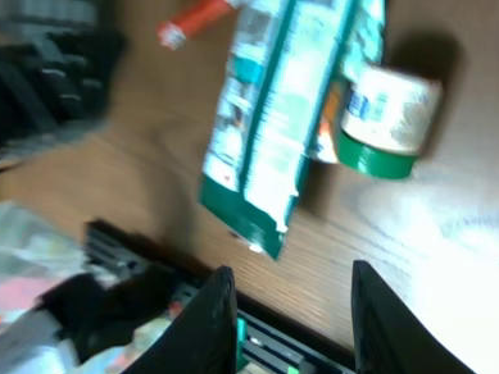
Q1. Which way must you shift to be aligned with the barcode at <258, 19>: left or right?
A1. Left.

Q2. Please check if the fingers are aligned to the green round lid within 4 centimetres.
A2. No.

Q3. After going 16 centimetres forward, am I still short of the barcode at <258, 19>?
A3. Yes.

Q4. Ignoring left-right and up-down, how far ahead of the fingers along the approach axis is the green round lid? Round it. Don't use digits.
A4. Twenty-one centimetres.

